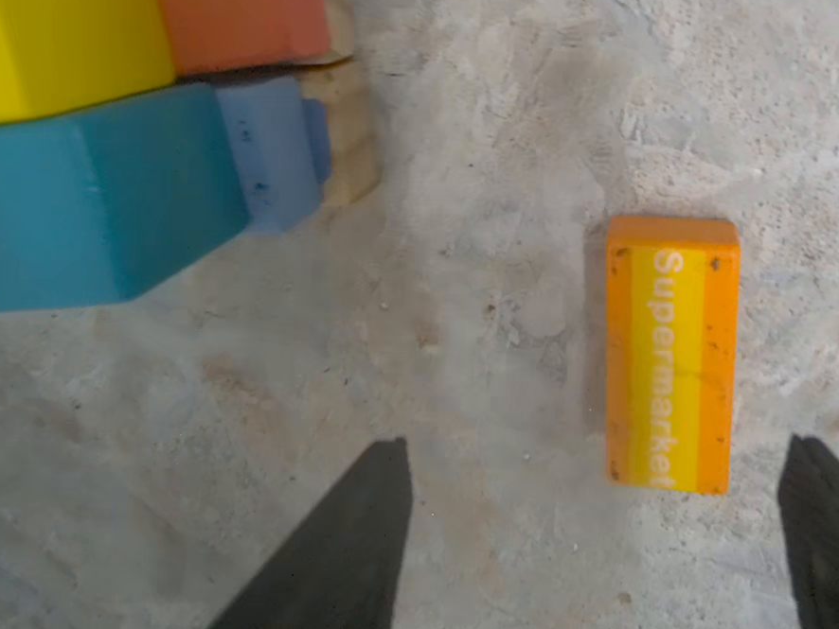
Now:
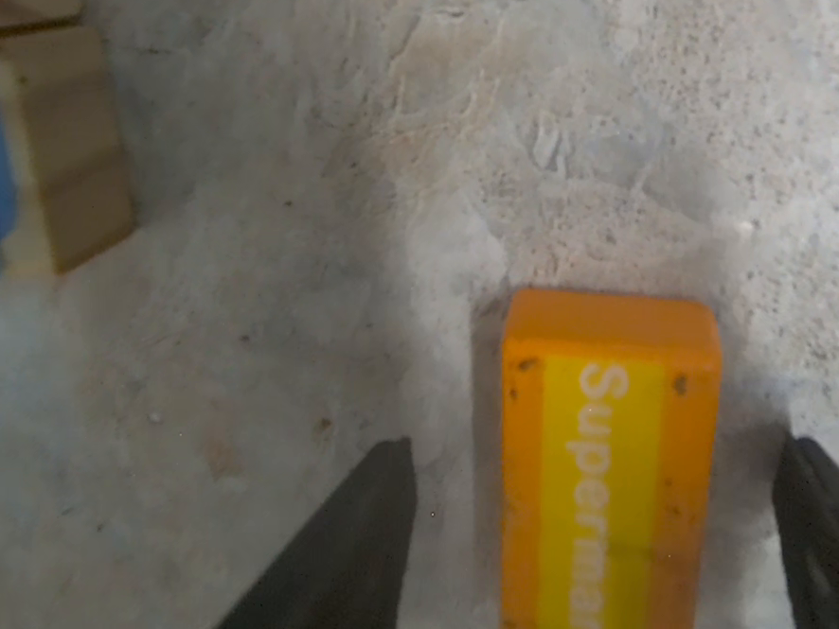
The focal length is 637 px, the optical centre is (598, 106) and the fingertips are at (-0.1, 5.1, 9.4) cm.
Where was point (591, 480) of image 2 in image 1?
[662, 327]
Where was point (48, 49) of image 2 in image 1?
[345, 75]
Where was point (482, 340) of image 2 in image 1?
[591, 250]
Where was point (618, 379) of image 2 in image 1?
[677, 260]
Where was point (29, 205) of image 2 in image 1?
[338, 163]
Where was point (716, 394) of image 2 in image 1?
[739, 275]
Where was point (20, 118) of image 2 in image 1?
[336, 113]
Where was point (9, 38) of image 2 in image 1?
[331, 69]
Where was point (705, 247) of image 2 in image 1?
[731, 186]
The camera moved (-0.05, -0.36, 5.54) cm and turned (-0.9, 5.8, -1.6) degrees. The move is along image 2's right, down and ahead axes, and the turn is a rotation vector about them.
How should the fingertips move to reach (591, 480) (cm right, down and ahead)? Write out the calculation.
Same point in image 1: (662, 327)
Lens distortion: small
Without the rotation = (662, 327) rotated by (0.9, -5.8, 1.6) degrees = (591, 316)
Parallax in y = 316 - 480 = -164 px
Pixels from centre = 316 - 106 = 210 px
Depth = (focal length * move down - pixels from centre * move ahead) / parallax = (637 * (-0.36) - 210 * 5.54) / (-164) = (-229.32 - 1163.4) / (-164) = -1392.72 / (-164) = 8.5 cm
Right of the camera ~ -0.1 cm
Down from the camera ~ 4.6 cm
Offset = (right, down, depth) - fingertips = (-0.1, 4.6, 8.5) - (-0.1, 5.1, 9.4) = (0.0, -0.5, -0.9) cm
Between the fingers? yes
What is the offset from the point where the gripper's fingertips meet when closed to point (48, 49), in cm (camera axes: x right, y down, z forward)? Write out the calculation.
Same point in image 1: (345, 75)
Lens distortion: small
Without the rotation = (345, 75) rotated by (0.9, -5.8, 1.6) degrees = (268, 55)
Parallax in x = 268 - 48 = 220 px
Pixels from centre = 268 - 598 = -330 px
Depth = (focal length * move right - pixels from centre * move ahead) / parallax = (637 * (-0.05) - (-330) * 5.54) / 220 = (-31.85 - (-1828.2)) / 220 = 1796.35 / 220 = 8.2 cm
Right of the camera = (x - centre x) * depth / focal length = (48 - 598) * 8.2 / 637 = -7.1 cm
Down from the camera = (y - centre y) * depth / focal length = (49 - 106) * 8.2 / 637 = -0.7 cm
Offset = (right, down, depth) - fingertips = (-7.1, -0.7, 8.2) - (-0.1, 5.1, 9.4) = (-7.0, -5.8, -1.2) cm
Between the fingers? no
